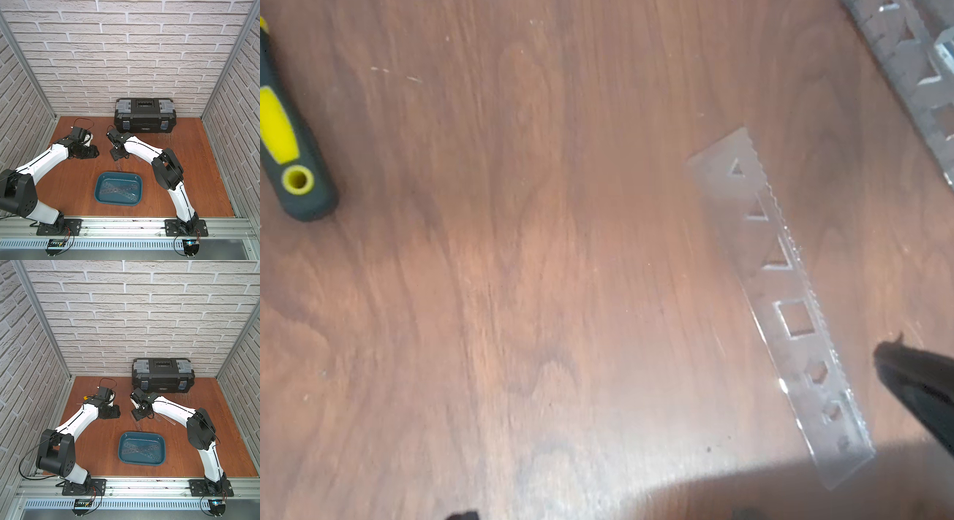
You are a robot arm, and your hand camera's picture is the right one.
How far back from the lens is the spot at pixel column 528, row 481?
198mm

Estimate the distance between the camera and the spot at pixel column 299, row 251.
170mm

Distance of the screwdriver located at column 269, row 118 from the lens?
150mm

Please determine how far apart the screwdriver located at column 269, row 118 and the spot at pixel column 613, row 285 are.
128mm

